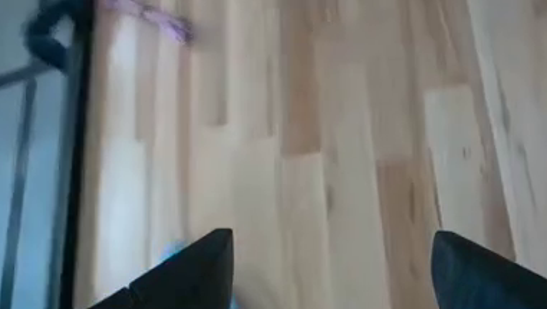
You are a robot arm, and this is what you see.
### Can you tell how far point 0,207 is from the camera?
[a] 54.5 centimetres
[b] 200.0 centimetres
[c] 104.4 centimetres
b

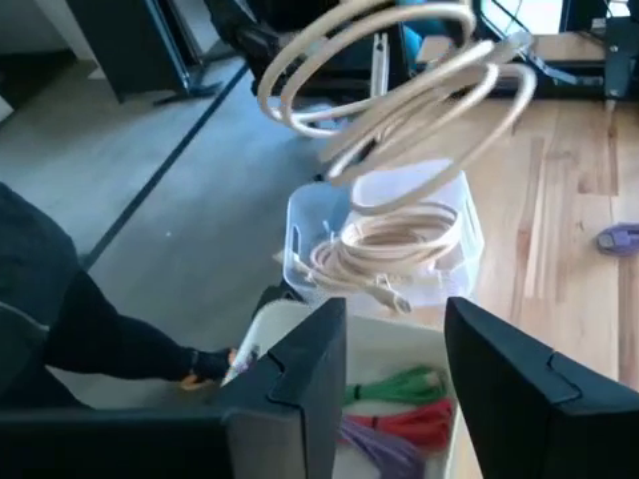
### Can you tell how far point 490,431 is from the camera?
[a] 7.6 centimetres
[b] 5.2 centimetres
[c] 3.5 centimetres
a

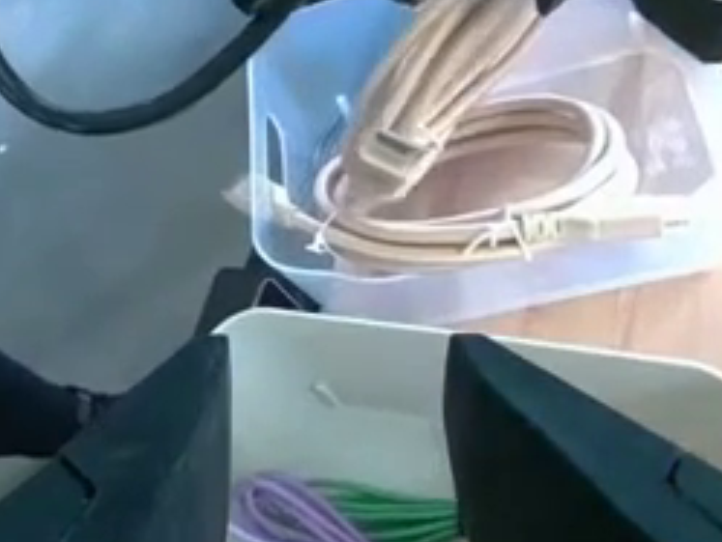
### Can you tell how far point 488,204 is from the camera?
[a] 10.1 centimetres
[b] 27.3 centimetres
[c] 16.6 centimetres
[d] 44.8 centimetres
d

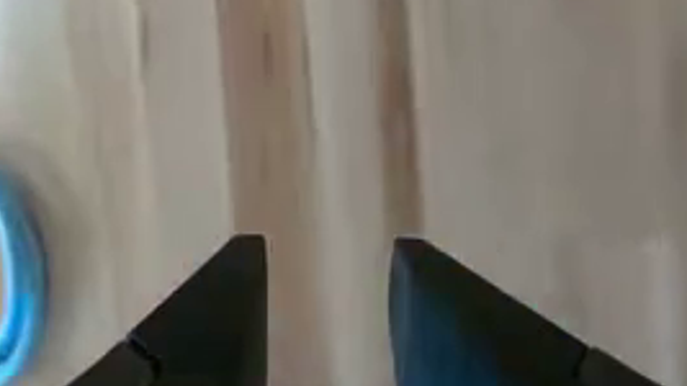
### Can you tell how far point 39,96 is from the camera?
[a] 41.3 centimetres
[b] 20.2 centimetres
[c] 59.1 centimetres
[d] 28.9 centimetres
a

